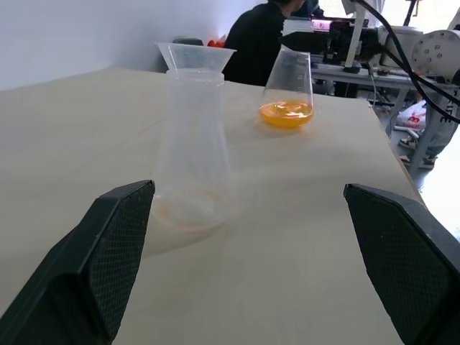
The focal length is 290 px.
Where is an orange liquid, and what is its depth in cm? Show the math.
Pixel: (291, 114)
Opposite edges: (262, 117), (313, 111)
Size in pixels = sqrt((313 - 262)^2 + (117 - 111)^2) = 51 px
Actual size: about 8.2 cm
Distance = focal length * actual size / size in pixels = 290 * 8.2 / 51 = 46.6 cm
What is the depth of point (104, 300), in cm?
6.3
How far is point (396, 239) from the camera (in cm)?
7.3
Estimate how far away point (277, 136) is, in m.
0.454
